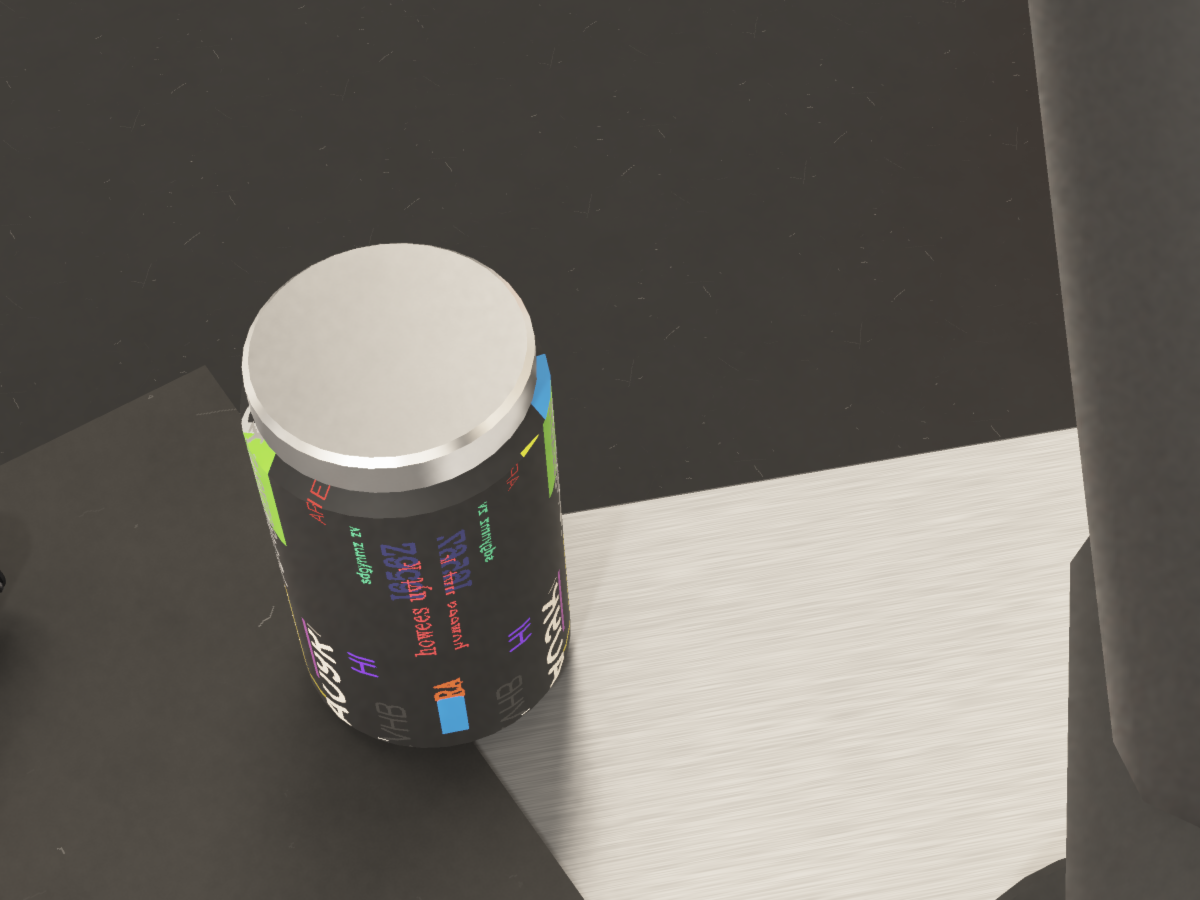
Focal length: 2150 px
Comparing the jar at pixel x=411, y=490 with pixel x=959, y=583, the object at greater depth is pixel x=959, y=583.
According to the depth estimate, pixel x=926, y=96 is 86.8 inches from the camera.
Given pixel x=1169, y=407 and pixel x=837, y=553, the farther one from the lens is pixel x=837, y=553.
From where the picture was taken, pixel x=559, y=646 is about 27.2 inches away.
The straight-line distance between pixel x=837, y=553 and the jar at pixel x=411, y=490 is 7.9 inches.
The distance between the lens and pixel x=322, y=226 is 83.6 inches.
